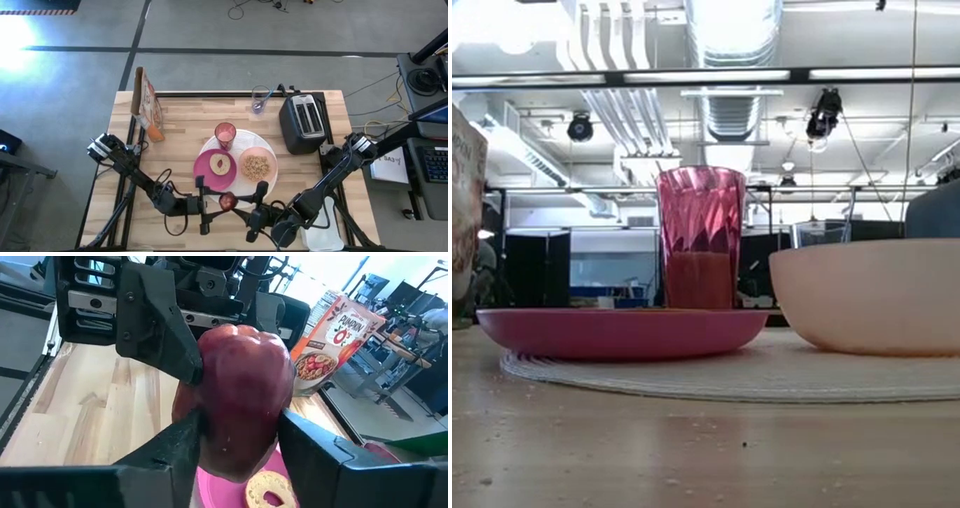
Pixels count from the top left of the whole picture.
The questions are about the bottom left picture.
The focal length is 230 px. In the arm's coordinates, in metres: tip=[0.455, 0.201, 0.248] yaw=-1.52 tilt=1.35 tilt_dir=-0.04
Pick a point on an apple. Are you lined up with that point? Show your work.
Apple: pixel (241, 399)
Where the gripper would land if it went straight down: (246, 420)
Offset right in the image ≈ -0.009 m
Offset up in the image ≈ -0.005 m (measured in the arm's xy plane; from this camera angle, the point appears above the landing spot)
Image right, in the arm's axes = (cos(yaw), sin(yaw)) = (cos(-1.52), sin(-1.52)) = (0.051, -0.999)
Image up, in the arm's axes = (-sin(yaw), cos(yaw)) = (0.999, 0.051)
Move = offset right · image right + offset up · image up = -0.009 · (0.051, -0.999) + (-0.005) · (0.999, 0.051) = (-0.005, 0.009) m
Target = tip + move = (0.455, 0.201) + (-0.005, 0.009) = (0.450, 0.210) m
Distance to move = √((-0.005)² + 0.009²) = 0.010 m
Lined up (within 0.02 m)? 0.010 < 0.02, so yes
